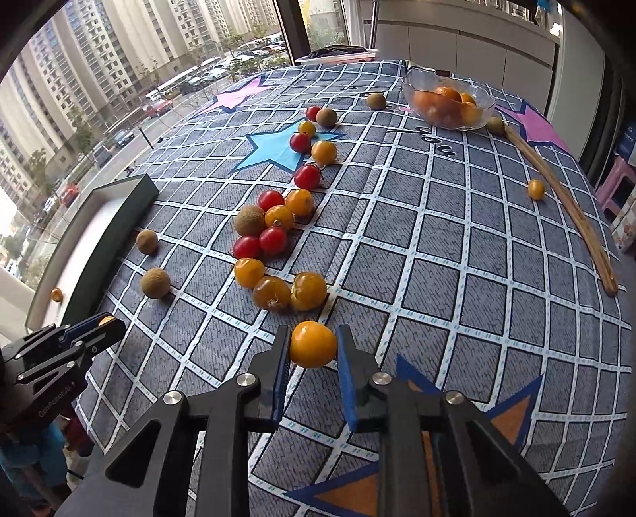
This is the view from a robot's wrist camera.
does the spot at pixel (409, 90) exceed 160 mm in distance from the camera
yep
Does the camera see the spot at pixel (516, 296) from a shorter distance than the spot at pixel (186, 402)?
nope
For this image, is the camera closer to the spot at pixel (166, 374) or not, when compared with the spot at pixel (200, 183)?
yep
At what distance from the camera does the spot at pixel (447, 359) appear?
Roughly 117 mm from the viewpoint.
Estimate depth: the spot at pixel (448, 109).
Close to 200 mm.
